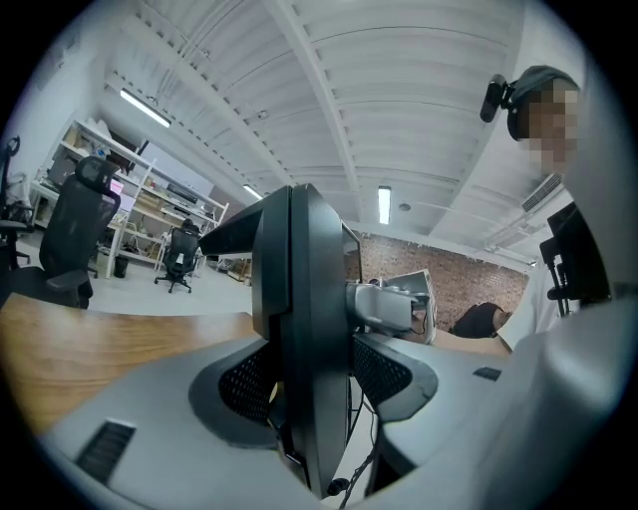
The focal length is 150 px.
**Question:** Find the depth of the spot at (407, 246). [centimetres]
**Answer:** 329.5 centimetres from the camera.

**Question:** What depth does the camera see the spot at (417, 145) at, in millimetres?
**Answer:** Estimated at 1485 millimetres.

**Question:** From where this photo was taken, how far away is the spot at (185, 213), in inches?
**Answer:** 113.2 inches, roughly.

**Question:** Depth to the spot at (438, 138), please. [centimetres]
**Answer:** 124.5 centimetres, roughly.

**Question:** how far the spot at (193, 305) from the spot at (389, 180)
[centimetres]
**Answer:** The distance is about 375.0 centimetres.

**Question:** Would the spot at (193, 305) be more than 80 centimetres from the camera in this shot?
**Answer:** Yep

